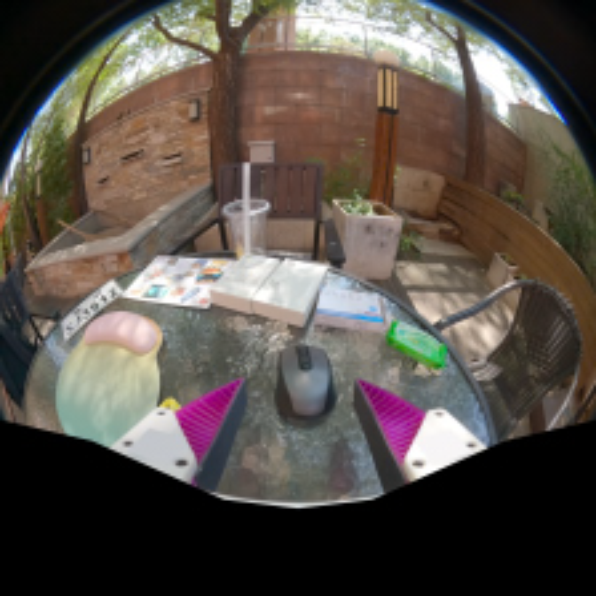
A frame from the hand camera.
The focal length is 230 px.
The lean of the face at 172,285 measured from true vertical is 90 degrees.
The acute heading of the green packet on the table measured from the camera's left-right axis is 39 degrees.
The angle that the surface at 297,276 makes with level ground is 2 degrees.
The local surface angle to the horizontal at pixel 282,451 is 0 degrees.
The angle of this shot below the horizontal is 39 degrees.
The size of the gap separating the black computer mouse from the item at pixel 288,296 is 5.6 cm.
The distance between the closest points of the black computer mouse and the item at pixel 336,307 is 6.4 cm.
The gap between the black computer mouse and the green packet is 9.3 cm.
